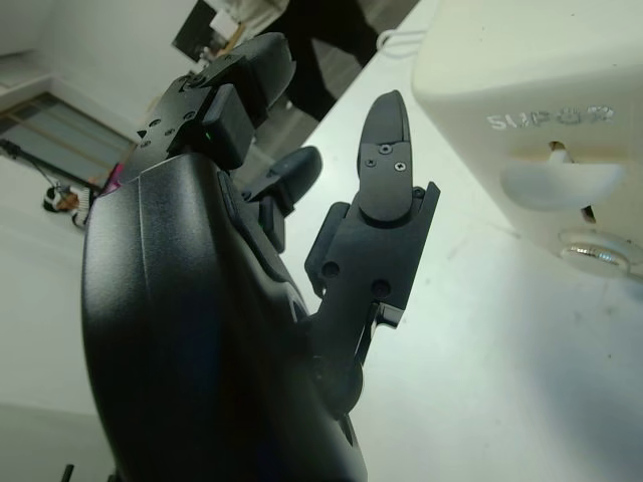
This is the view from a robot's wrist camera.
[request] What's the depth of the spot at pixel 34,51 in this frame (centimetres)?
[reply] ~251.1 cm
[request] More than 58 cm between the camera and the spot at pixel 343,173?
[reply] No
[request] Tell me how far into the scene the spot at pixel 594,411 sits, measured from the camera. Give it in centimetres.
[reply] ~14.2 cm
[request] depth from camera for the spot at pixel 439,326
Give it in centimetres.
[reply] ~21.1 cm
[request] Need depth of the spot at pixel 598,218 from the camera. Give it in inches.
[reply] ~4.7 in
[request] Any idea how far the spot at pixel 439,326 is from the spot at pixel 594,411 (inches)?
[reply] ~3.4 in
